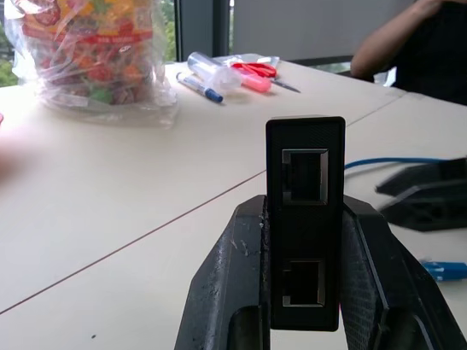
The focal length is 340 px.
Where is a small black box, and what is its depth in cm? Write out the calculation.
Position in the image: (306, 221)
Opposite edges: (306, 118), (306, 330)
Size in pixels = 330 − 118 = 212 px
Actual size ≈ 5.4 cm
Distance from the camera = focal length × actual size ÷ size in pixels = 340 × 5.4 ÷ 212 = 8.7 cm
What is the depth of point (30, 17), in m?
0.304
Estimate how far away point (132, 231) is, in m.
0.221
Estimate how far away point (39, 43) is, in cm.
31.8
